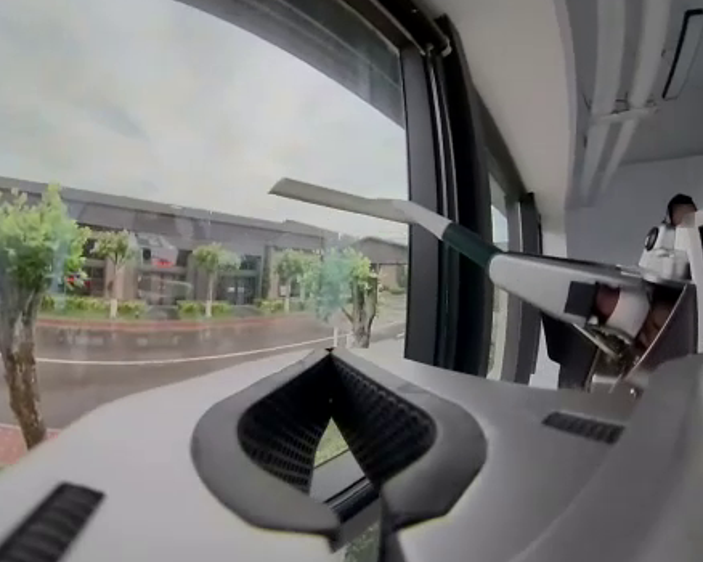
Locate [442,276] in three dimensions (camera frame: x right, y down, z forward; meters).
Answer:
(0.146, -0.004, 0.383)

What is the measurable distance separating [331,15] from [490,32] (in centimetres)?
44.2

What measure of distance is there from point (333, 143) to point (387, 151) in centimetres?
12.4

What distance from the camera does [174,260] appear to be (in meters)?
0.20

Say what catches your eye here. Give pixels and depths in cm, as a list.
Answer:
- squeegee [360,204]: 23.5 cm

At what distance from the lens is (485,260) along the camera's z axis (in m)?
0.18

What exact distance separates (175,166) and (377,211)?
21.3cm

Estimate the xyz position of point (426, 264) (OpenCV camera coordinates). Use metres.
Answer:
(0.125, -0.026, 0.400)

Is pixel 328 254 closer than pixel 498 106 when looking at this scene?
Yes

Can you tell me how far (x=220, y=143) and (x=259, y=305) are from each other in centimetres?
18.8

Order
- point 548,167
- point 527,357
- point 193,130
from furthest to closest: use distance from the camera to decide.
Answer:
point 527,357, point 548,167, point 193,130

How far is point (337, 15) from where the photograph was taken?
261 millimetres

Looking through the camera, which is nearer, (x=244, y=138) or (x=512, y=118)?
(x=244, y=138)

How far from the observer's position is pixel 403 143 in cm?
41.0

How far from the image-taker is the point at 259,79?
21.5 centimetres

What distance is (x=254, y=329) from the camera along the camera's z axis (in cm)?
26.9

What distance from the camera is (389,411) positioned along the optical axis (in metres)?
0.08

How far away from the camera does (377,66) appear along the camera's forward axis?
346 mm
